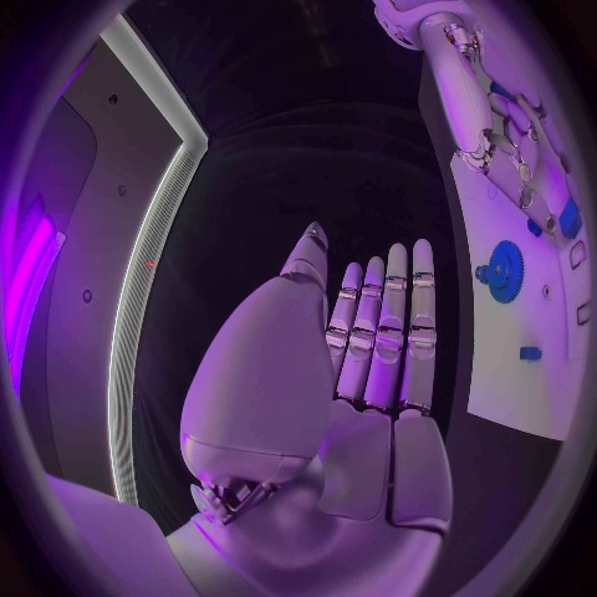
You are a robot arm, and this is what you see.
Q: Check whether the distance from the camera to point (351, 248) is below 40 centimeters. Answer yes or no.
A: No
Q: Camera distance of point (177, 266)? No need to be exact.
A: 89 centimeters
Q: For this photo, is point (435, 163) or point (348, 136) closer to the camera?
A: Point (435, 163)
